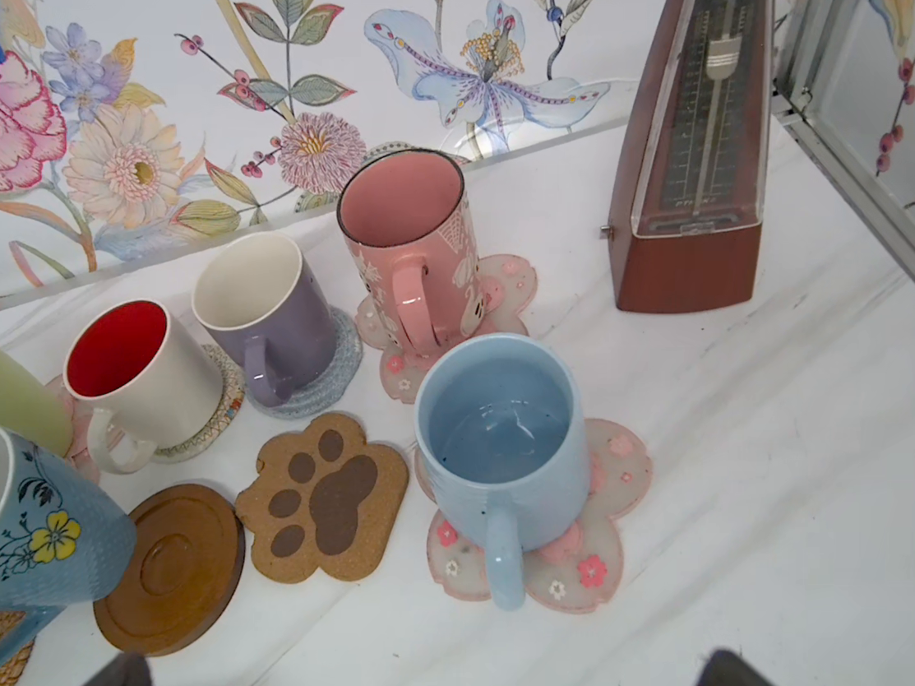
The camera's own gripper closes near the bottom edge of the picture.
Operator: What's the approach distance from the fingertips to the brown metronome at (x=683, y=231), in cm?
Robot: 29.7 cm.
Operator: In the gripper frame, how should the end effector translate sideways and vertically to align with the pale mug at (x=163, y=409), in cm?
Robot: 18.3 cm to the left, 12.0 cm down.
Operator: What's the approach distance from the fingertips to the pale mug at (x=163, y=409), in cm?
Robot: 29.0 cm.
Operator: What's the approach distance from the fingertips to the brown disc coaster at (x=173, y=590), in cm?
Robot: 21.3 cm.
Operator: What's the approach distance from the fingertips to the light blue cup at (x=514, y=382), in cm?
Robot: 25.0 cm.
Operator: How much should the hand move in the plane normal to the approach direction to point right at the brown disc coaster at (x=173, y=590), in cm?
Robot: 16.4 cm to the left, 21.0 cm down.
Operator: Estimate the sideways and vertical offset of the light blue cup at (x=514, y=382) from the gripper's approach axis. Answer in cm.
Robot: 6.4 cm to the right, 7.9 cm down.
